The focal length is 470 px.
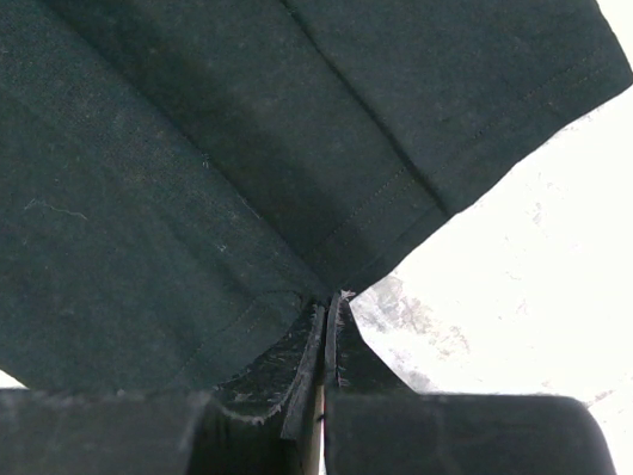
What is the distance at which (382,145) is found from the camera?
18.7 cm

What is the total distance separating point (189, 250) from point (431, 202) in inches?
3.94

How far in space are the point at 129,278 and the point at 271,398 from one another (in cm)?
13.2

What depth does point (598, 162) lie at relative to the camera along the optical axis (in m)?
0.21

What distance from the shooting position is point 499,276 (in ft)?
0.71

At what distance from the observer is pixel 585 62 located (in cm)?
18.0

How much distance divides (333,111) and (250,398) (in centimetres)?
13.0

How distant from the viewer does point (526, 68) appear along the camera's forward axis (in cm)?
18.1

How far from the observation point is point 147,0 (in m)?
0.16

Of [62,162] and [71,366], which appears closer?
[62,162]

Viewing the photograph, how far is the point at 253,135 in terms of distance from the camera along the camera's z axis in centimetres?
17.9

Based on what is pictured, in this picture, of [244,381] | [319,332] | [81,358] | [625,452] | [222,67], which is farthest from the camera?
[625,452]

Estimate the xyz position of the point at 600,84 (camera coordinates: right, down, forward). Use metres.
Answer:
(0.114, -0.062, 0.183)

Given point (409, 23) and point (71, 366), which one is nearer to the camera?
point (409, 23)

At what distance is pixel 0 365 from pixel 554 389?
0.26m

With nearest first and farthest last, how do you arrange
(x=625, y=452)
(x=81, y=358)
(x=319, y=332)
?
(x=319, y=332) < (x=81, y=358) < (x=625, y=452)

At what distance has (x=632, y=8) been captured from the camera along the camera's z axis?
0.19m

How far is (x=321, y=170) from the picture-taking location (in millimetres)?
186

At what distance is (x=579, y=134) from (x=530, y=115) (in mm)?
36

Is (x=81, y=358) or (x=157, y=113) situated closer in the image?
(x=157, y=113)

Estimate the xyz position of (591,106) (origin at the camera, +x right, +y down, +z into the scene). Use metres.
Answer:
(0.113, -0.054, 0.186)

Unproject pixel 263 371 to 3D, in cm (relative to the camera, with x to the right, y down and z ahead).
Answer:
(-1.0, 2.5, 8.8)

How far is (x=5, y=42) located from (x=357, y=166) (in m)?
0.12
